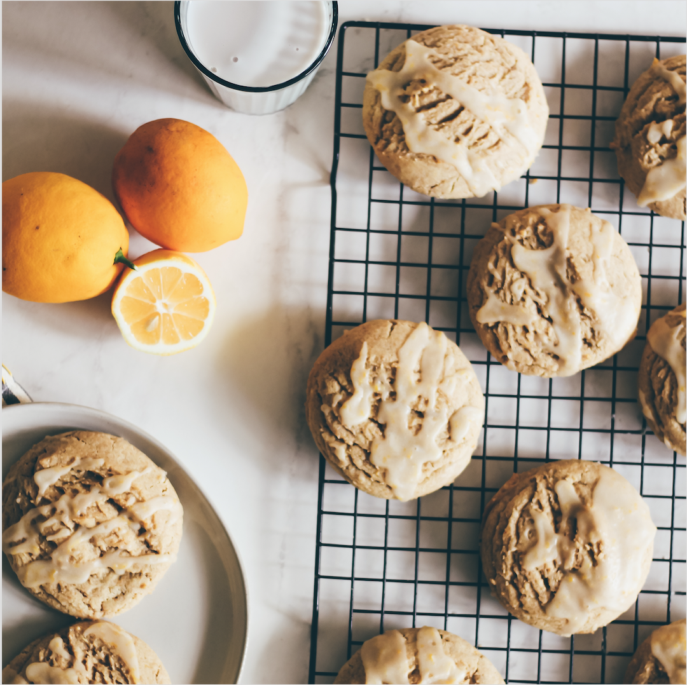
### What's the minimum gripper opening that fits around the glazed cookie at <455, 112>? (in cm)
Approximately 8.5 cm.

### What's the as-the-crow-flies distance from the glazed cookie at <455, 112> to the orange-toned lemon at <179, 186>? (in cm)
Approximately 12.9 cm.

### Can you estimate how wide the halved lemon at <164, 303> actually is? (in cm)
Approximately 4.8 cm.

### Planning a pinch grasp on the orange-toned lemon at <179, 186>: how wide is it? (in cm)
Approximately 6.5 cm.

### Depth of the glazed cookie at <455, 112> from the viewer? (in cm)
Approximately 34.5 cm.

